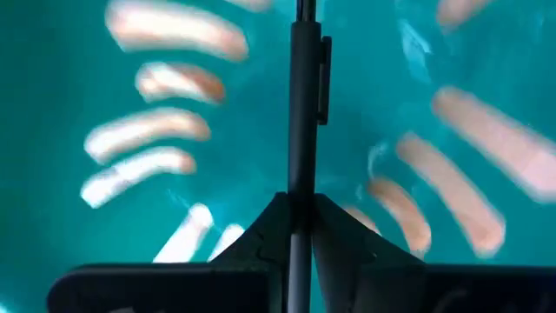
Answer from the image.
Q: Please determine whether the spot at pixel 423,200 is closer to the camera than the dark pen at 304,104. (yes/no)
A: No
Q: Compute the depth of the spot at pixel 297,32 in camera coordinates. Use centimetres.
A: 8.6 centimetres
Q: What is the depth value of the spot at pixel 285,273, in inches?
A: 2.3 inches
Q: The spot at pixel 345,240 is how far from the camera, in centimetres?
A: 6.8 centimetres
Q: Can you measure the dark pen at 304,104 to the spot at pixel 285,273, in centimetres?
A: 5.2 centimetres
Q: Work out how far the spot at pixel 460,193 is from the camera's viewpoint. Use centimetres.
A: 14.5 centimetres
